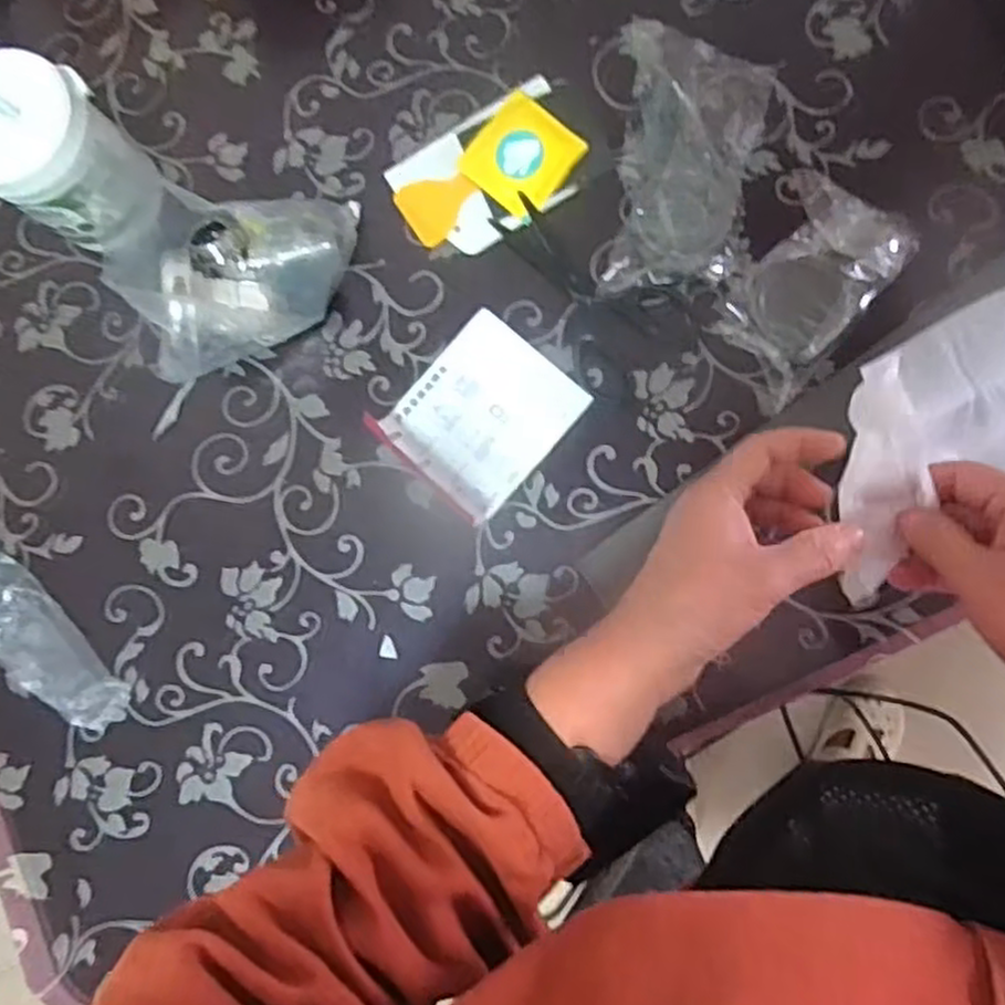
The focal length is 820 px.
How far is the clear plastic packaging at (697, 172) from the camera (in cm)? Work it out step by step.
Edge pixels: (647, 19), (623, 291)
Real span ≈ 17.3 cm
Apparent span = √((647 - 623)² + (291 - 19)²) = 273 px
Depth = focal length · real span / apparent span = 820 · 17.3 / 273 = 52.0 cm
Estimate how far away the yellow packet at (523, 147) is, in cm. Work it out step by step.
Edge pixels: (554, 116), (489, 197)
Real span ≈ 6.9 cm
Apparent span = √((554 - 489)² + (197 - 116)²) = 104 px
Depth = focal length · real span / apparent span = 820 · 6.9 / 104 = 54.4 cm
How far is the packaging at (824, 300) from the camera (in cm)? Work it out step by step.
Edge pixels: (883, 210), (763, 410)
Real span ≈ 14.4 cm
Apparent span = √((883 - 763)² + (410 - 210)²) = 233 px
Depth = focal length · real span / apparent span = 820 · 14.4 / 233 = 50.7 cm
